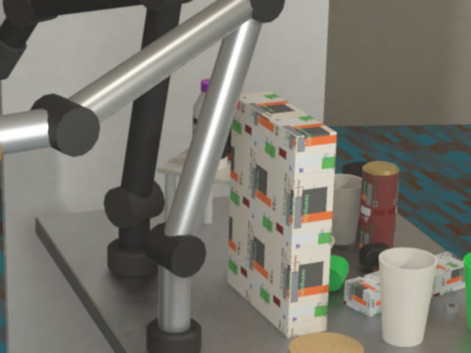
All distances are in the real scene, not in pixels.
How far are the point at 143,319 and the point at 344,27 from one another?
9.763 feet

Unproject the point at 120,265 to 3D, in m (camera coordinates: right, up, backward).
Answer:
(-0.161, -0.125, -2.095)

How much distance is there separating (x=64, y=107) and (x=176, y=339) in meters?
0.428

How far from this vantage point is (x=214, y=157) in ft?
5.945

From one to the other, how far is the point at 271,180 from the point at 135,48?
2.039 feet

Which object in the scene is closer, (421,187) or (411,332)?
(411,332)

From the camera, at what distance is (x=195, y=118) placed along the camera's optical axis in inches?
83.66

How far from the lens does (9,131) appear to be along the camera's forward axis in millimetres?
1523

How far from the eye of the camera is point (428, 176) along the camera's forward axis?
450.1 centimetres

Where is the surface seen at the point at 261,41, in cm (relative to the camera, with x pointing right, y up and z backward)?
(4.4, 22.9, -253.9)

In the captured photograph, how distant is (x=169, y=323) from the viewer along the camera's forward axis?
1.855 metres

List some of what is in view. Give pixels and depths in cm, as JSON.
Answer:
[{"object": "cup", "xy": [405, 293], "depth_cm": 188.3}, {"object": "box", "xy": [281, 212], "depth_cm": 190.3}]

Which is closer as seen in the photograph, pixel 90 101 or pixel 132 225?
pixel 90 101

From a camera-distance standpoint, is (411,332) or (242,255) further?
(242,255)

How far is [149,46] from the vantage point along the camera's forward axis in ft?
5.441

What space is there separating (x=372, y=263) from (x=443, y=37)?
285.5cm

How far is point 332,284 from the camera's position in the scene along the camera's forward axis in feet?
6.787

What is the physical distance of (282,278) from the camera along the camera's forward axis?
1925 millimetres
